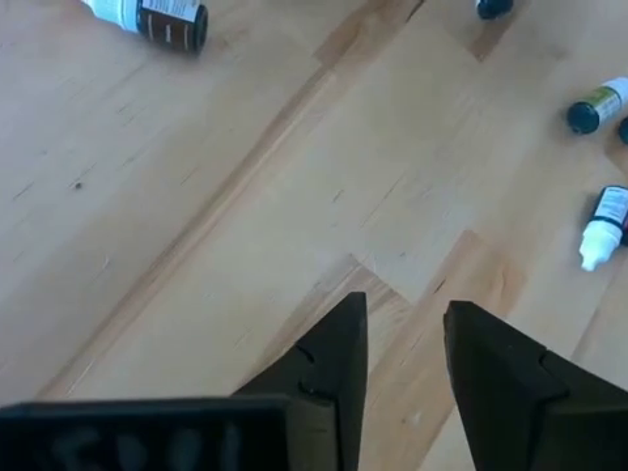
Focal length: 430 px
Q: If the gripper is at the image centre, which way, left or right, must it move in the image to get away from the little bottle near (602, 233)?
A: left
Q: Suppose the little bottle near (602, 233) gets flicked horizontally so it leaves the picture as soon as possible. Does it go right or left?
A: right
